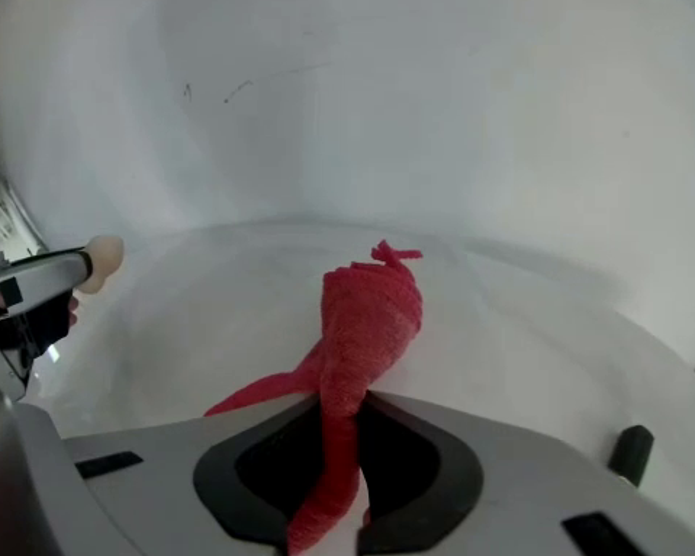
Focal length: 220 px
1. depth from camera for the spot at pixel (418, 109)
Somewhere near 16.3 cm.
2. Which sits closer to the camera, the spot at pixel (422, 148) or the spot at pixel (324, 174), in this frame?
Looks like the spot at pixel (422, 148).
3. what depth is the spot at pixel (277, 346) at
16.3 cm or so.
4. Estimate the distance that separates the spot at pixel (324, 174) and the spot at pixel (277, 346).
18.7 cm or so.
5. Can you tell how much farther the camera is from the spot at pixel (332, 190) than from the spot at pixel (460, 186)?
Around 4.7 cm deeper.
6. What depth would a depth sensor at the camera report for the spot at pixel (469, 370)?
Depth: 13.1 cm.
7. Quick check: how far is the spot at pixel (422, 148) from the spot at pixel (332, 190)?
Around 10.9 cm.
